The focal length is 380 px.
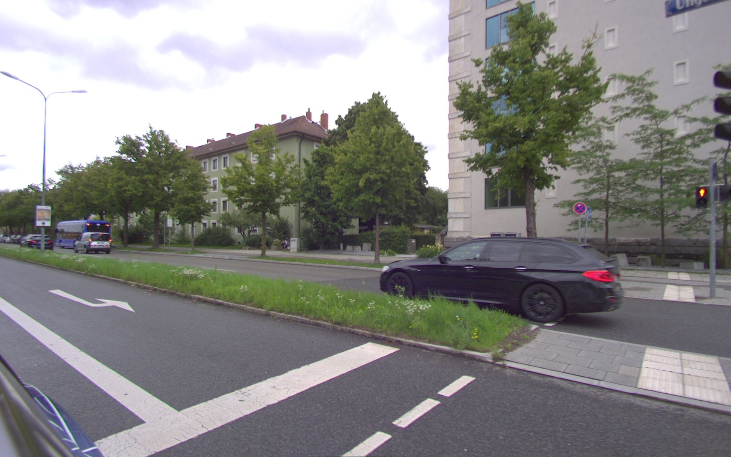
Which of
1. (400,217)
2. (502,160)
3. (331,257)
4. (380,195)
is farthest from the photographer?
(400,217)

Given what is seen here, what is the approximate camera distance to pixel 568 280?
626cm

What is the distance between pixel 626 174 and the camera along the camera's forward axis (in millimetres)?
19822

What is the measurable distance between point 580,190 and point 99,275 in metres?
24.9

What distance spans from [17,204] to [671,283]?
97988mm

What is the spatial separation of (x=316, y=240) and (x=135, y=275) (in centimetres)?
2012

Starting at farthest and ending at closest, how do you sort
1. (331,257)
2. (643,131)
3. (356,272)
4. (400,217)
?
1. (400,217)
2. (331,257)
3. (643,131)
4. (356,272)

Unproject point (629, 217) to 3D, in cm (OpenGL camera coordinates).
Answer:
(1535, 53, -2161)

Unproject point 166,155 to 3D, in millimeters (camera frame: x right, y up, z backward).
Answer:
(-18828, 6817, -36993)

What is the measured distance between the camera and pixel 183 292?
9128 millimetres

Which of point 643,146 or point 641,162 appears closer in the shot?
point 641,162

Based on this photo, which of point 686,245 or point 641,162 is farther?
point 686,245

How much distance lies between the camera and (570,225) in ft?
77.4

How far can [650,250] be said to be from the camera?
20820 mm

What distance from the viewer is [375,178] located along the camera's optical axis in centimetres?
1847

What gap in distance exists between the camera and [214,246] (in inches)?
1780

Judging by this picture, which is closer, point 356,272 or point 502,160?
point 502,160

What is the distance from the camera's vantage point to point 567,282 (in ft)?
20.8

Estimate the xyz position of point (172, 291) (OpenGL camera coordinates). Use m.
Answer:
(-4.66, -1.56, -9.43)

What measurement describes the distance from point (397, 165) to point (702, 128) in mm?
13786

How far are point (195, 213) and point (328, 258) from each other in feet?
45.7

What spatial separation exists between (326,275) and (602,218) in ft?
56.0

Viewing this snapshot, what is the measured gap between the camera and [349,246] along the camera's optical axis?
32952mm
